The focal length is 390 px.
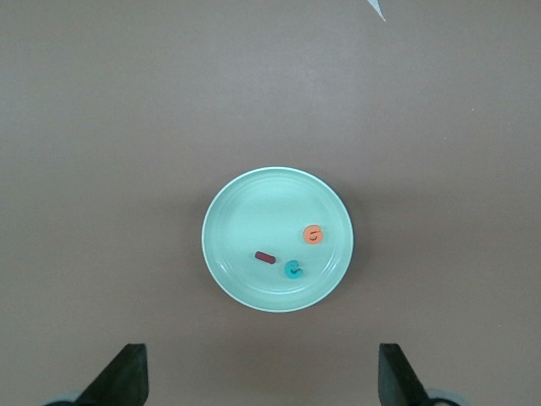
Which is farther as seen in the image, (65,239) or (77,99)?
(65,239)

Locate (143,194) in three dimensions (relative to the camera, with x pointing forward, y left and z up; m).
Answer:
(0.541, 0.172, 0.011)

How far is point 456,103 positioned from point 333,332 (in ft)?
1.155

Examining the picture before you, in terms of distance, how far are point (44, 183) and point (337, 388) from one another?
50.8 centimetres

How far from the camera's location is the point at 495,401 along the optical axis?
0.560 metres

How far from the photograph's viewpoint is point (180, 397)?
595mm

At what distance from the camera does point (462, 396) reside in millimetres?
562

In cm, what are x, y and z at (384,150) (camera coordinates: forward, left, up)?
(50.6, -14.9, 6.9)

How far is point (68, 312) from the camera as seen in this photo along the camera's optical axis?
0.582m

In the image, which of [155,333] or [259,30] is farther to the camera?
[155,333]

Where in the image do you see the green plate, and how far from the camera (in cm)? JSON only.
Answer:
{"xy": [255, 210], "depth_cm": 52.8}

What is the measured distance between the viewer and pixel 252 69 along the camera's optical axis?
499 mm

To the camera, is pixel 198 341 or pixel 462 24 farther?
pixel 198 341

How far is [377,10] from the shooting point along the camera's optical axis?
1.558 ft

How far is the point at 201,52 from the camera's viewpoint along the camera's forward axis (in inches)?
19.68

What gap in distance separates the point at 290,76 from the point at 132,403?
433 mm

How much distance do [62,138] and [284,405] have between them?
0.494 metres

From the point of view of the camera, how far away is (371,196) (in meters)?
0.519
